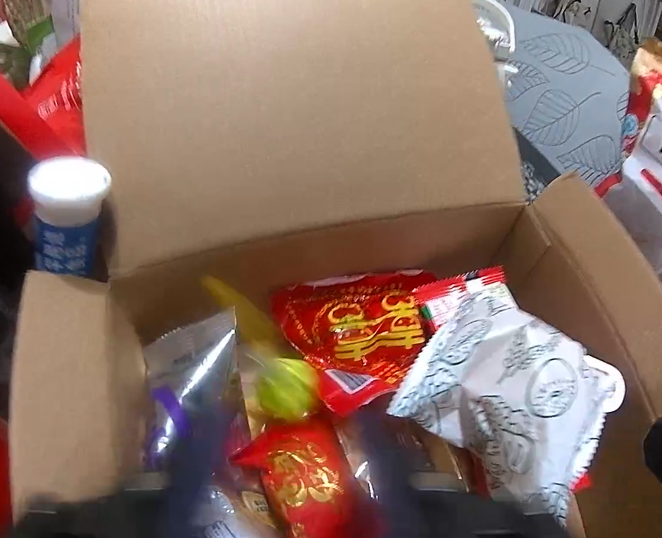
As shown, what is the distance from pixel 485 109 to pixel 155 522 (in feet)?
0.772

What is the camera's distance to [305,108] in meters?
0.154

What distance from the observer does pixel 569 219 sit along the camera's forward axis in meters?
0.178

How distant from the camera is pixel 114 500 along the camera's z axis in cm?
6.1

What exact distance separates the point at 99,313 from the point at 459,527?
0.139m

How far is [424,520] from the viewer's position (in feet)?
0.197

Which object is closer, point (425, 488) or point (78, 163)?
point (425, 488)

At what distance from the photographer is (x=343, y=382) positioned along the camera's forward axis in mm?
152

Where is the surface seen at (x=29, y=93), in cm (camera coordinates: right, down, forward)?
(-24.7, -16.6, 20.5)

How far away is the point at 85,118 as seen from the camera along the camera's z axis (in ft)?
0.402

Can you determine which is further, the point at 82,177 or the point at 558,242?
the point at 558,242

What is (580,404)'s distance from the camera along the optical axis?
109 mm

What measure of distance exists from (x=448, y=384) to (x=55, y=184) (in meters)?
0.164

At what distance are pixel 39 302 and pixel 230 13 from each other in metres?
0.152

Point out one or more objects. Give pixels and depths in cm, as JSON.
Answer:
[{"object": "blue tube", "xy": [68, 219], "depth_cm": 10.7}]

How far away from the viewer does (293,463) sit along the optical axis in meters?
0.122

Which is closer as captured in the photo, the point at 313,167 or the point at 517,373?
the point at 517,373

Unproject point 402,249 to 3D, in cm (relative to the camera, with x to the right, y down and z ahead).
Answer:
(3.9, -1.1, 19.4)
